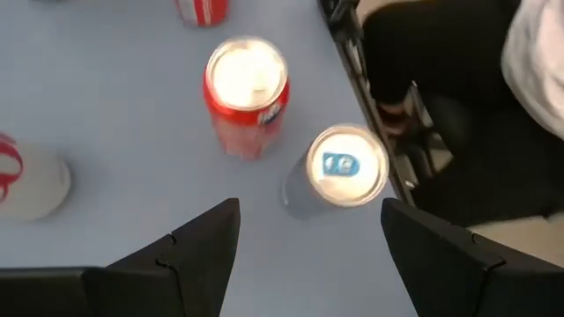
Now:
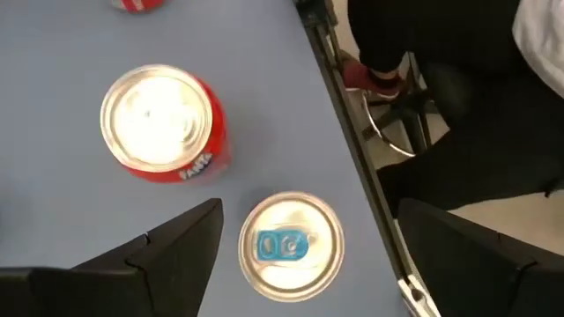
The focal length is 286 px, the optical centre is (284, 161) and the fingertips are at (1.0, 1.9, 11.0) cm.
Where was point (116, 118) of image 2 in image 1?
[217, 65]
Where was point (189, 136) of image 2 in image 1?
[266, 89]
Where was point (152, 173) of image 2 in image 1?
[236, 110]
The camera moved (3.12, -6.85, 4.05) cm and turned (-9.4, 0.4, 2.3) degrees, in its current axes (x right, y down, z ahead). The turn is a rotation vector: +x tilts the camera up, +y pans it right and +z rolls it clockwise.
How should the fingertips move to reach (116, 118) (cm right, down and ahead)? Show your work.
Same point in image 1: (217, 65)
Lens distortion: small
Without the rotation = (217, 65) rotated by (9.4, -0.4, -2.3) degrees = (205, 12)
Parallax in y = 12 - 118 = -106 px
Pixels from centre = 12 - 161 = -149 px
Depth = (focal length * move down - pixels from centre * move ahead) / parallax = (286 * (-6.85) - (-149) * 4.05) / (-106) = (-1959.1 - (-603.45)) / (-106) = -1355.65 / (-106) = 12.8 cm
Right of the camera = (x - centre x) * depth / focal length = (116 - 284) * 12.8 / 286 = -7.5 cm
Down from the camera = (y - centre y) * depth / focal length = (118 - 161) * 12.8 / 286 = -1.9 cm
From the fingertips = (right, down, depth) - fingertips = (-7.5, -1.9, 12.8) - (1.0, 1.9, 11.0) = (-8.5, -3.8, 1.8) cm
Is that point where the fingertips would close? no
